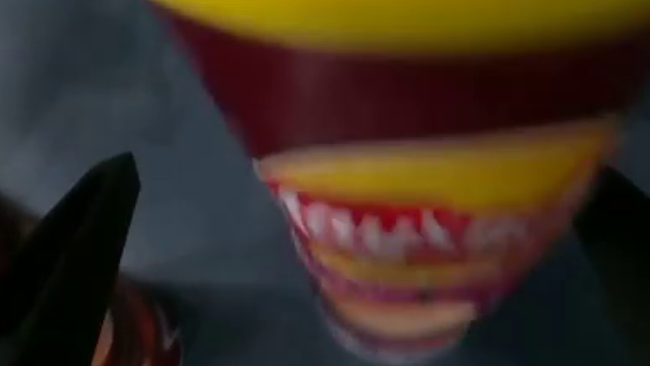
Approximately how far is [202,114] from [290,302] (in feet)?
0.335

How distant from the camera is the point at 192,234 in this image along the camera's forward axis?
23.9 cm

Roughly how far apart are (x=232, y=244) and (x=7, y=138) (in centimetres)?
13.0

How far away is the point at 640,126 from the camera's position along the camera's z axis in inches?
9.78

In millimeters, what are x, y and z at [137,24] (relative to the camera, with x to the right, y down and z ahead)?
(-100, -84, 294)

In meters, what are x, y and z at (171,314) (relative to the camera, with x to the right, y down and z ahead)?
(-0.063, 0.054, 0.224)

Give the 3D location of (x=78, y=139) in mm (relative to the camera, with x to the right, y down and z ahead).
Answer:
(-119, -21, 264)

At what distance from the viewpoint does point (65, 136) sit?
265mm

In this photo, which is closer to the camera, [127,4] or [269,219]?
[269,219]

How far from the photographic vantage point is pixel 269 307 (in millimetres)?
222

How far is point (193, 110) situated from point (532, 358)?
0.597ft

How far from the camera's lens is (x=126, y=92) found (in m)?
0.275

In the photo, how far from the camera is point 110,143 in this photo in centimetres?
26.2

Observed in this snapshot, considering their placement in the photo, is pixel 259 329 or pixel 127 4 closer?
pixel 259 329

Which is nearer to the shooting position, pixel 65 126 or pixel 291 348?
pixel 291 348

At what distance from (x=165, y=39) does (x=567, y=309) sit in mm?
226

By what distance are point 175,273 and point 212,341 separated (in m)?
0.034

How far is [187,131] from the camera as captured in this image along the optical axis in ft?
0.860

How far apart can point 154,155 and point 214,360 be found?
0.100m

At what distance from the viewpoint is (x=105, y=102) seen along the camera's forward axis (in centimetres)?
27.3

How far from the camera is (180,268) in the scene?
232 mm
